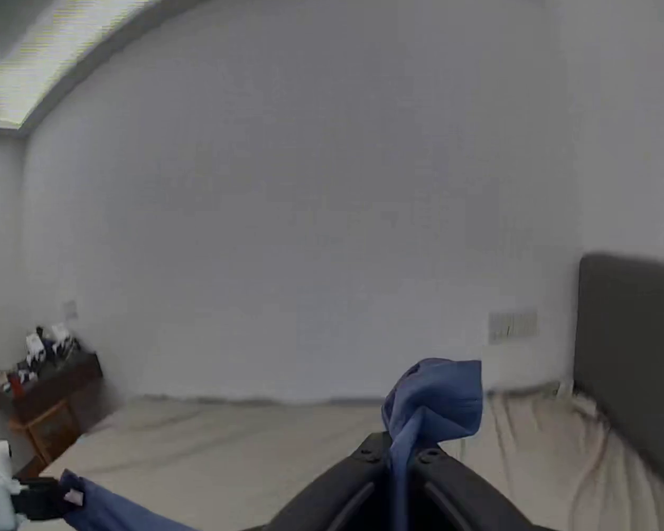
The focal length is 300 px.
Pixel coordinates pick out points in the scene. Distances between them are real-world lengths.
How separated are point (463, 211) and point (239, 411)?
107.3cm

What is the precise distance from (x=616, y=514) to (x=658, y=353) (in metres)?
0.38

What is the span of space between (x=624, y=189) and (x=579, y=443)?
0.84 metres

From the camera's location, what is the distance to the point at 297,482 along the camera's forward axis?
0.63 meters

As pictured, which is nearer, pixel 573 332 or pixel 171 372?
pixel 573 332

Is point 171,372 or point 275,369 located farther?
point 171,372

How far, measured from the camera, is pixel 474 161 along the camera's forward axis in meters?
0.85

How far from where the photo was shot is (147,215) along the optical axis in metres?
1.14

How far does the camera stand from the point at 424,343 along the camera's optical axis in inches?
37.07

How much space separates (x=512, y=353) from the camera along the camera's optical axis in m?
0.87

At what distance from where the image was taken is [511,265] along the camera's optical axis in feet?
2.80

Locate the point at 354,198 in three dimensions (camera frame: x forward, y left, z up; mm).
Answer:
(953, -65, 216)

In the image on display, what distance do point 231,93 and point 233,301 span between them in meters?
0.78

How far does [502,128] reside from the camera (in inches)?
32.35

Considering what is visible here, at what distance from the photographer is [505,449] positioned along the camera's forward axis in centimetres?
58.7

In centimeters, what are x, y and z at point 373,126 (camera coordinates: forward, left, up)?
(91.9, -11.6, 45.6)

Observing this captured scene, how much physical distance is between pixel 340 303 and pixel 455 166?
58.1 centimetres

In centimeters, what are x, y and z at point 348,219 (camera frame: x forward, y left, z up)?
(96.2, -5.1, 14.8)

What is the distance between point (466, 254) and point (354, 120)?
1.872 ft

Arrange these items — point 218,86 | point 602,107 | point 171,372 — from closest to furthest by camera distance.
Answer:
point 602,107 < point 218,86 < point 171,372

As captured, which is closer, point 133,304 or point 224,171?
point 224,171

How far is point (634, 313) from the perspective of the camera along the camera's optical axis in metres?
0.48

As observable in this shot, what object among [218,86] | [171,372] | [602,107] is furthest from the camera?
[171,372]
